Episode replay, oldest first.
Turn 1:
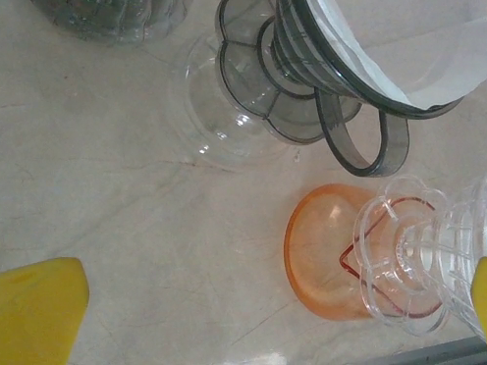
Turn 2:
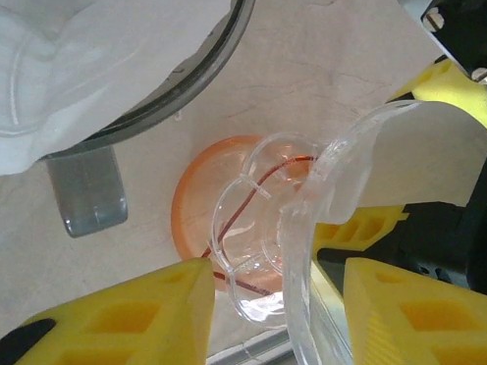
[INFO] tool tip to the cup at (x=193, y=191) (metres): 0.172
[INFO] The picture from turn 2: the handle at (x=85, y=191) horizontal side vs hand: left
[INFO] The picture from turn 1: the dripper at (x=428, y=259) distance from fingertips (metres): 0.135
